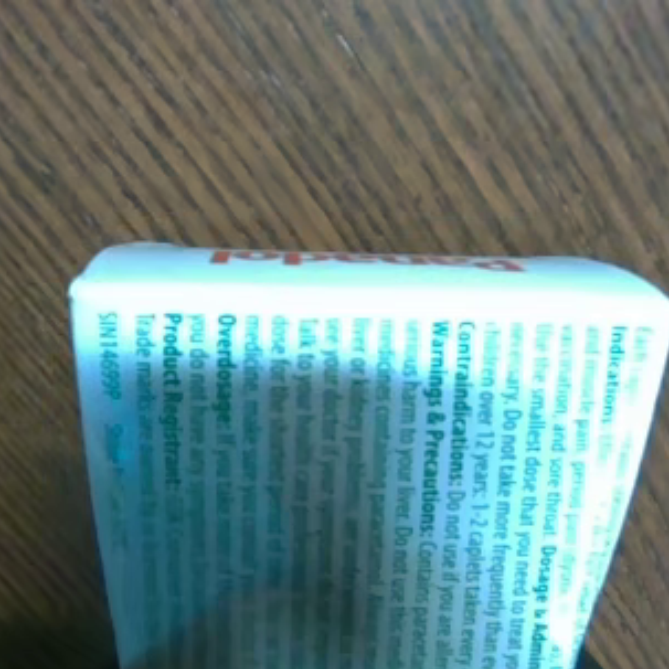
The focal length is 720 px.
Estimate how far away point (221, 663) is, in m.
0.067
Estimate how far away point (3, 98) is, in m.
0.079
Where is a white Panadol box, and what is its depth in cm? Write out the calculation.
Position in the image: (372, 411)
Edge pixels: (95, 516), (616, 533)
Apparent size = √((616 − 95)² + (533 − 516)²) = 521 px
True size ≈ 4.5 cm
Distance = focal length × true size ÷ apparent size = 720 × 4.5 ÷ 521 = 6.2 cm
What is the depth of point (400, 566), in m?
0.063
